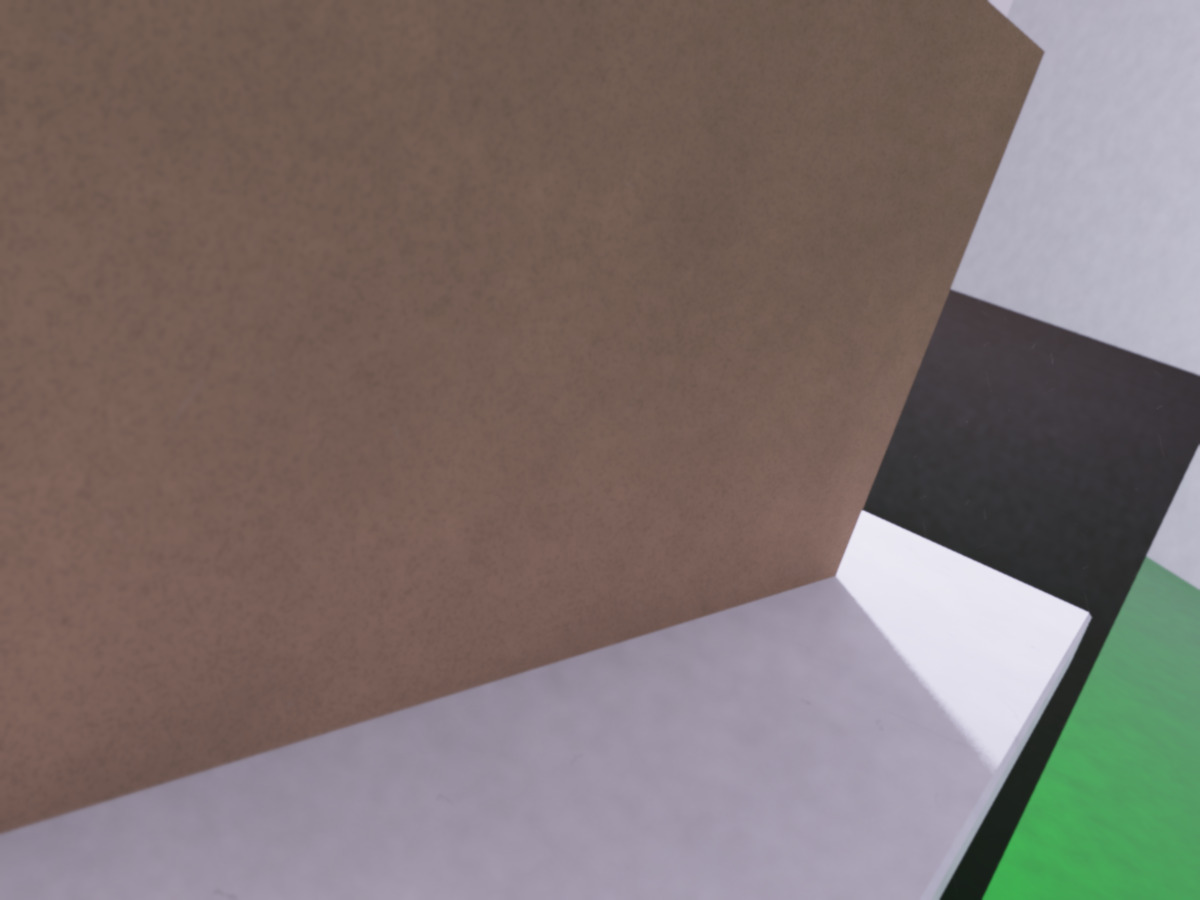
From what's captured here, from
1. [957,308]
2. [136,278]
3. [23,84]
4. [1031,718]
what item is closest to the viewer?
[23,84]

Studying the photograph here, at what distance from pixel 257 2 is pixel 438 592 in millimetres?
141

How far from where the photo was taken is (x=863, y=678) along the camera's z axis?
384 mm

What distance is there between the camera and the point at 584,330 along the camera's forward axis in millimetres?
271

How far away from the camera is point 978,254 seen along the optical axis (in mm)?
4898

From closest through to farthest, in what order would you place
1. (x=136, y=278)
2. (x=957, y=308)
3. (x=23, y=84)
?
(x=23, y=84) → (x=136, y=278) → (x=957, y=308)

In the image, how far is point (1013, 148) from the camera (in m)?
4.825

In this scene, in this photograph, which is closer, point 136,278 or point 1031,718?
point 136,278

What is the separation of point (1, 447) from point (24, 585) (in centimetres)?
2.6

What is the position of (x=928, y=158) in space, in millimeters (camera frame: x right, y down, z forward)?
(111, -98, 382)

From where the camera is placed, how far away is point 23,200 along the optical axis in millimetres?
158

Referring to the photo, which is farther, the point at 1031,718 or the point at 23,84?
the point at 1031,718

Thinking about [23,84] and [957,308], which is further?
[957,308]

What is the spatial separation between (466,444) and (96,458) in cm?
8.8

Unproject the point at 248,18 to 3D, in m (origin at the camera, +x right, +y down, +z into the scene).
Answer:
(-0.054, -0.066, 0.173)

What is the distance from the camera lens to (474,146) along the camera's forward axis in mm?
219

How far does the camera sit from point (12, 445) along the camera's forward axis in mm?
171

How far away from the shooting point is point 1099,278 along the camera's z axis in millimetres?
4175

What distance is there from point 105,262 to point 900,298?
304 mm

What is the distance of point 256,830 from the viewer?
220mm

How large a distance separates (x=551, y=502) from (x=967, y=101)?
8.43 inches

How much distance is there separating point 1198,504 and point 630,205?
378.8 cm

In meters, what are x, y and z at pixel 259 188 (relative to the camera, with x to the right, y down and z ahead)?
(-0.056, -0.043, 0.186)
